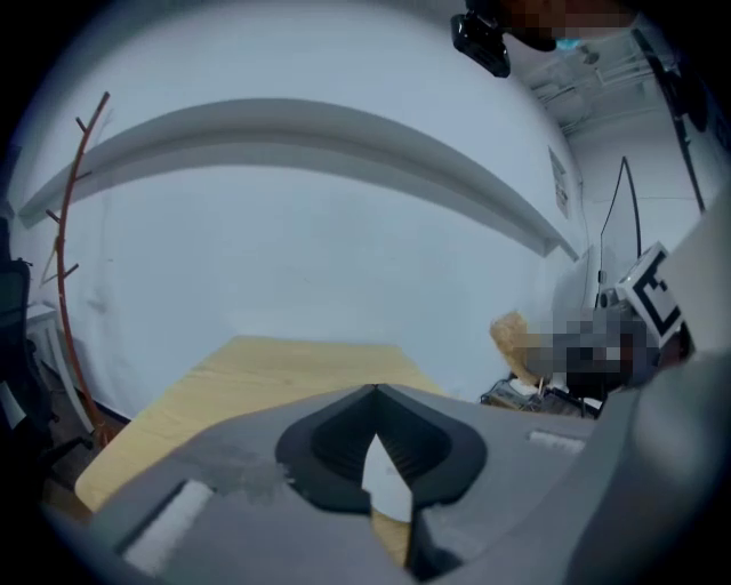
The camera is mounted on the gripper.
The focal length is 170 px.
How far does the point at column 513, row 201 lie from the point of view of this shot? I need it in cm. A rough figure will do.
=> 62 cm.
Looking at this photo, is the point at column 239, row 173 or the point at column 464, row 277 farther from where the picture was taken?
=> The point at column 464, row 277.
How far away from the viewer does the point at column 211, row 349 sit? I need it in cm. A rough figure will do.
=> 47 cm.
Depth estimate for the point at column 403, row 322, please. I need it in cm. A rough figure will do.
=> 65 cm.
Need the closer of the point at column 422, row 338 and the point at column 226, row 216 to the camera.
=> The point at column 226, row 216.
